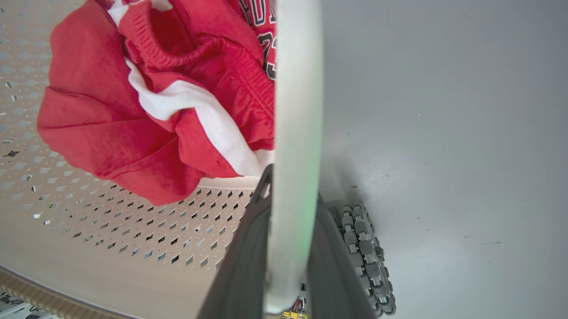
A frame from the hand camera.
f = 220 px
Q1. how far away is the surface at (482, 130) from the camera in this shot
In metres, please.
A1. 0.378 m

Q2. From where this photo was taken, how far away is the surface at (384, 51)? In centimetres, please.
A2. 37.9 cm

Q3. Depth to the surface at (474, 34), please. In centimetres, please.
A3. 34.0 cm

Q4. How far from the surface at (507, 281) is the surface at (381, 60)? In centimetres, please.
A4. 57.0 cm

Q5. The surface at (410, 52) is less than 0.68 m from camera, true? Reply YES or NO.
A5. YES

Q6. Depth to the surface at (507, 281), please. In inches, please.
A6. 18.4 in

